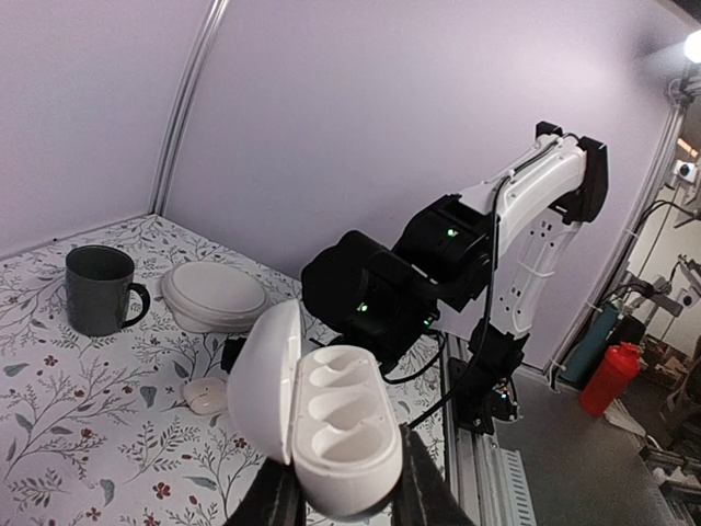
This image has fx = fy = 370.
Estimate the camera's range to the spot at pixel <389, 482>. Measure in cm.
7.0 cm
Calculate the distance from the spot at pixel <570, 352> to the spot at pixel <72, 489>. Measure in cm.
91.3 cm
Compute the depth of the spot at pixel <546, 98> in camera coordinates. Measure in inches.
24.4 in
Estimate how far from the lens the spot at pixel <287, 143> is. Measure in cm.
74.8 cm
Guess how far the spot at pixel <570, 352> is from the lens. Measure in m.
0.740 m
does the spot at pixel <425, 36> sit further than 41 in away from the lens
no
